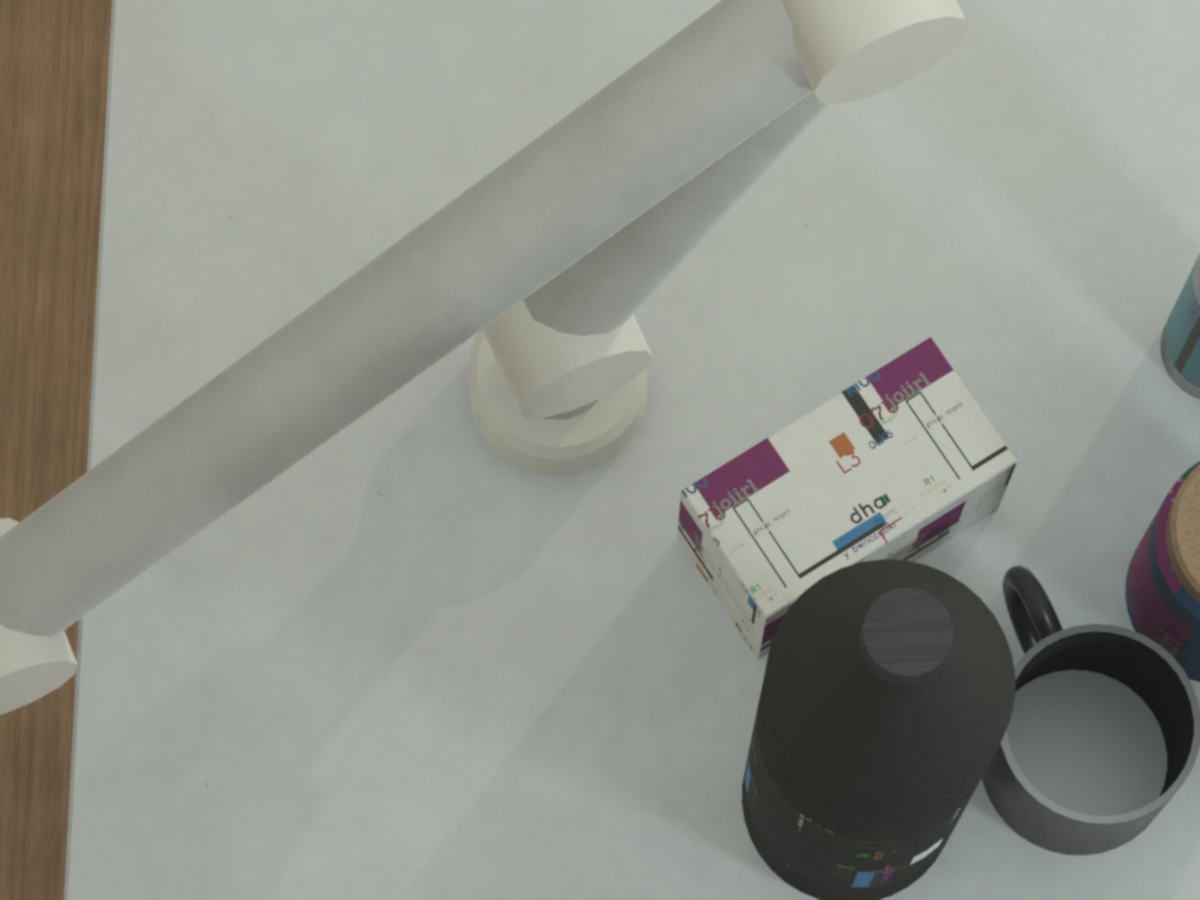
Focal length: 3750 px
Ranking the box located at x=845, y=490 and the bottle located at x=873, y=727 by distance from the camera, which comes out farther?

the box

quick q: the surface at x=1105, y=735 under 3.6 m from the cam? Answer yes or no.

yes

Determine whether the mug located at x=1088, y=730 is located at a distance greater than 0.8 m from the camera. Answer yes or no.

yes

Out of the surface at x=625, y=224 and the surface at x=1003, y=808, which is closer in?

the surface at x=625, y=224

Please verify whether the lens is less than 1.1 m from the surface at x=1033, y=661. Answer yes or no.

no

